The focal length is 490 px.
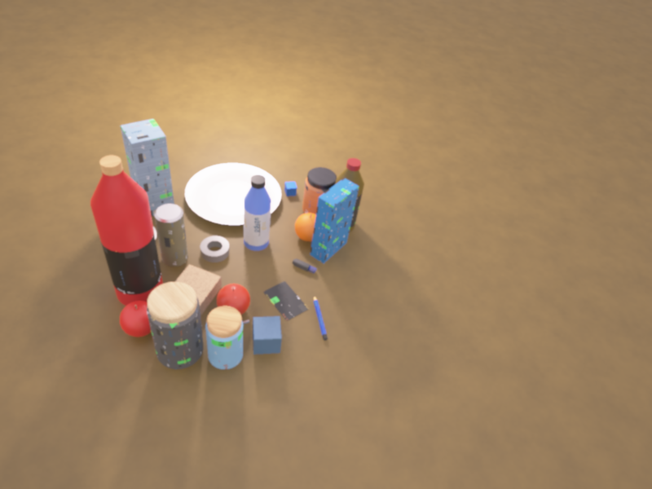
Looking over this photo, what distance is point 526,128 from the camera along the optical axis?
1604mm

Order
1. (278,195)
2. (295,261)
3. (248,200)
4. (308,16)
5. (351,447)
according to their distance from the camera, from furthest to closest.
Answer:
1. (308,16)
2. (278,195)
3. (295,261)
4. (248,200)
5. (351,447)

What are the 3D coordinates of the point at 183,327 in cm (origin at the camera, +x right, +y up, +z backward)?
(-22.4, -13.1, -77.4)

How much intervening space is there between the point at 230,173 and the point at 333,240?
1.181 feet

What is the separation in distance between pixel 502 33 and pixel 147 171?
5.888 feet

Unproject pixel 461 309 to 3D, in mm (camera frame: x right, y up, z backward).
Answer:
(286, -137, -1034)

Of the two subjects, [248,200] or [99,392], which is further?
[248,200]

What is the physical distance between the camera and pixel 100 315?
3.001 feet

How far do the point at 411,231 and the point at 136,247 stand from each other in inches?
25.07

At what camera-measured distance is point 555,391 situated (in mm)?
922

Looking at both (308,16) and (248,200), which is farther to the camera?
(308,16)

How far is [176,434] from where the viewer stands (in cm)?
78.0

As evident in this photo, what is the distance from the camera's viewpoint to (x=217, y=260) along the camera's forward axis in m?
1.04

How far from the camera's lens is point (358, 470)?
77.6 cm

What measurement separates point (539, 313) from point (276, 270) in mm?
572

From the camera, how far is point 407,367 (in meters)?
0.92

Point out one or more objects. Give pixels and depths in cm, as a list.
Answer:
- jar (316,187): 110.4 cm
- bottle (125,233): 79.9 cm
- block (290,188): 120.3 cm

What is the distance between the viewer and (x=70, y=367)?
0.84m
